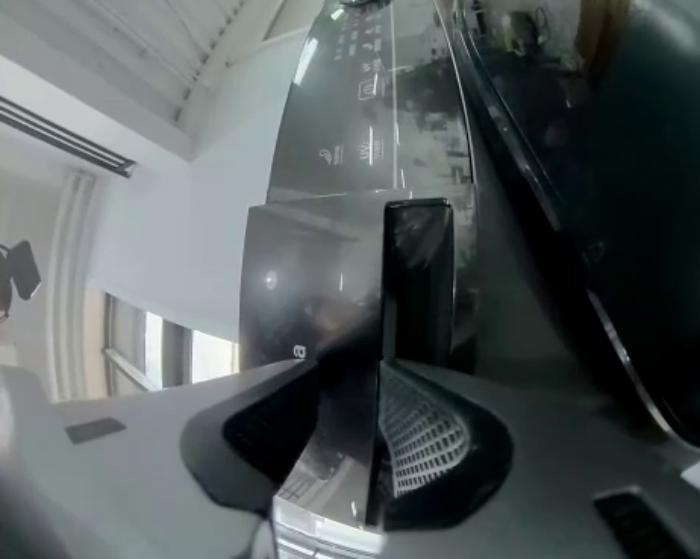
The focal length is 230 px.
how much further is the surface at column 206, row 374 than the surface at column 175, row 276 from the cam
A: 32 cm
B: 13 cm
C: 20 cm
D: 51 cm
-> A
Tell me how much more distant the surface at column 158, row 358 is than the surface at column 197, row 224.
A: 12 cm
B: 24 cm
C: 50 cm
D: 103 cm
-> C
the depth at the surface at column 194, row 209?
A: 131 cm
B: 260 cm
-> A
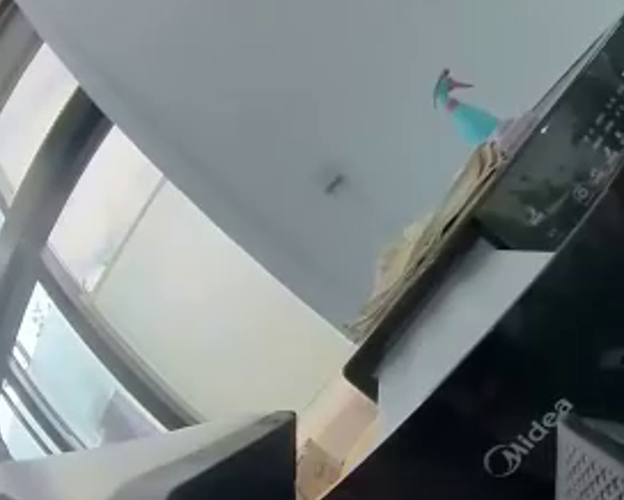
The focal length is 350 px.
Tell me how much more distant the surface at column 560, row 67 is than the surface at column 576, row 106.
A: 127 cm
B: 69 cm
-> B
the depth at the surface at column 356, row 44?
A: 176 cm
B: 114 cm
-> B
